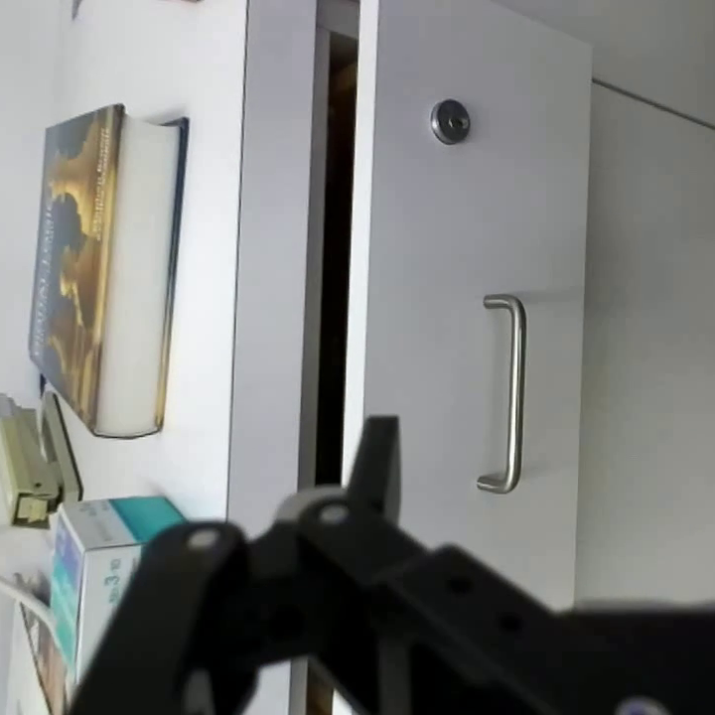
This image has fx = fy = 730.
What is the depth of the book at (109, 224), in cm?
43.5
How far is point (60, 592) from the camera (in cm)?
40.9
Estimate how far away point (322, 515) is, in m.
0.114
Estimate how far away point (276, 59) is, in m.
0.383
